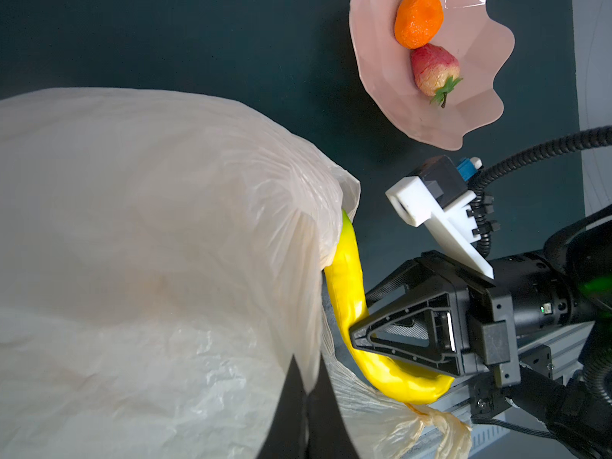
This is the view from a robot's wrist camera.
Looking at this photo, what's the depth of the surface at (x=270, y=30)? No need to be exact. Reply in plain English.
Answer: The surface at (x=270, y=30) has a depth from the camera of 29 centimetres.
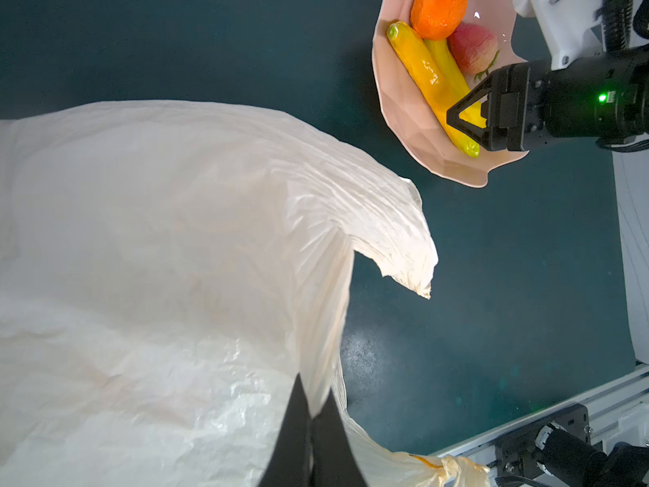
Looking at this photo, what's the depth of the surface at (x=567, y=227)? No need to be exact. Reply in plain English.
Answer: The surface at (x=567, y=227) has a depth from the camera of 48 centimetres.
